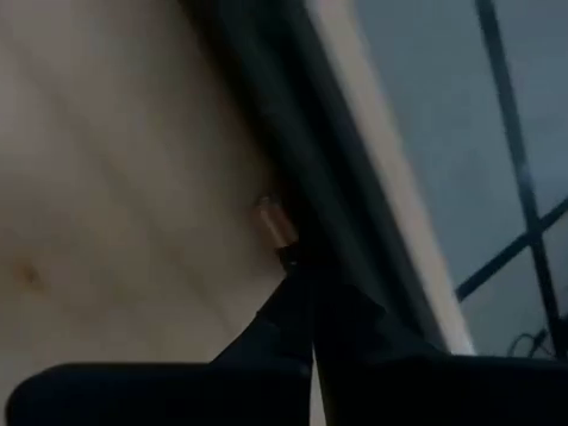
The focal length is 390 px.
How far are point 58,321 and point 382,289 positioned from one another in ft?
0.280

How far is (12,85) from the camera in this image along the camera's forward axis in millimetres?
74

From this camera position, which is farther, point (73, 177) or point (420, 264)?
point (420, 264)

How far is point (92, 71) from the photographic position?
0.079m

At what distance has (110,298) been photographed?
91 mm

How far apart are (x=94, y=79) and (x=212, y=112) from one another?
0.086ft

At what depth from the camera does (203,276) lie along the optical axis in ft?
0.326

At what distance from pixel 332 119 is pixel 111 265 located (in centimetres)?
6.3

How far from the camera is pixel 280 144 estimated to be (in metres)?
0.096

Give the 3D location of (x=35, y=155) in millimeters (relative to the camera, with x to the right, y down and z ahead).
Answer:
(-52, -12, 78)

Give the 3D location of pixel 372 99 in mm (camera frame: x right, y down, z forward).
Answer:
(21, -27, 94)

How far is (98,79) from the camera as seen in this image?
0.260ft

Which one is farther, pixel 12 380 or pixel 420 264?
pixel 420 264

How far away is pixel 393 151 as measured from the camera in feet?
0.327

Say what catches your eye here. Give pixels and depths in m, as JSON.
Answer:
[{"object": "dark frame rail", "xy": [357, 177], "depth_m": 0.099}]

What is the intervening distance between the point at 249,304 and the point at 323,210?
0.108ft

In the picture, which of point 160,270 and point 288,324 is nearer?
point 288,324

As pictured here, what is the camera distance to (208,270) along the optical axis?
100 millimetres
